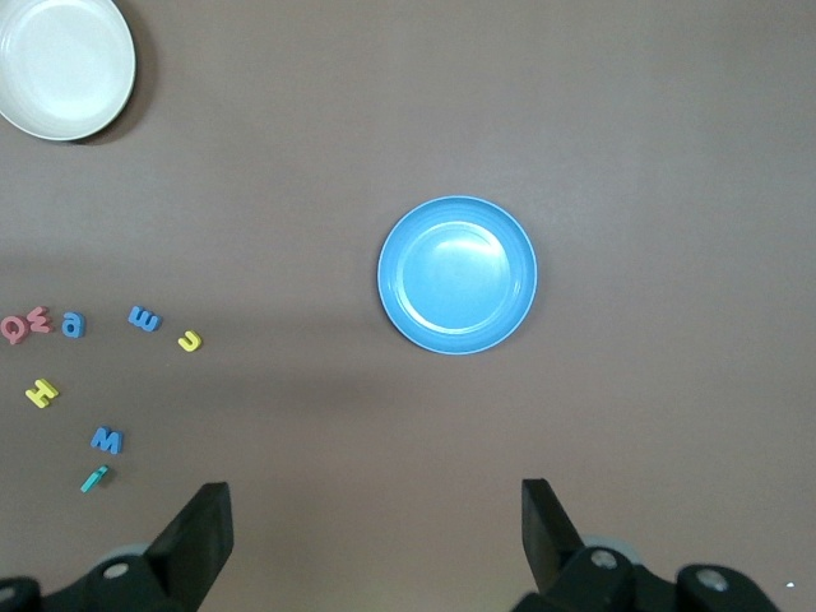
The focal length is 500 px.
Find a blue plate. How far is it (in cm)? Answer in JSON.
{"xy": [457, 277], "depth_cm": 63.0}
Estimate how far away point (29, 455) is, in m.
0.685
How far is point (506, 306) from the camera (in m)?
0.626
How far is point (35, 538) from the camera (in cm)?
69.9
